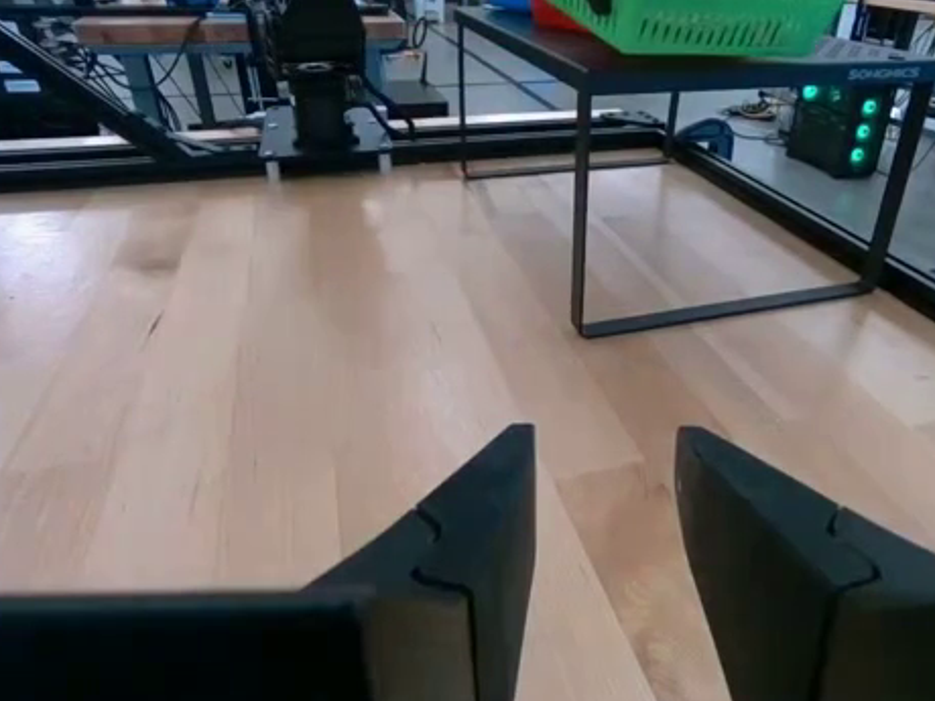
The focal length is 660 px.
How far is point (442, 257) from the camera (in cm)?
49.8
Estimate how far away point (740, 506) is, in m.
0.080
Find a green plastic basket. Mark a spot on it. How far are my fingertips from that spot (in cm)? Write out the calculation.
Where the fingertips would meet: pixel (616, 456), depth ~ 10.9 cm
Green plastic basket: pixel (679, 17), depth ~ 32.5 cm
Forward = object depth - fingertip depth = 32.5 - 10.9 = 21.6 cm
Right of the fingertips ~ 5.3 cm
Down from the fingertips ~ -18.0 cm
Total distance = sqrt(forward**2 + right**2 + down**2) = sqrt(21.6**2 + 5.3**2 + (-18.0)**2) = 28.6 cm
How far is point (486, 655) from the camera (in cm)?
6.5
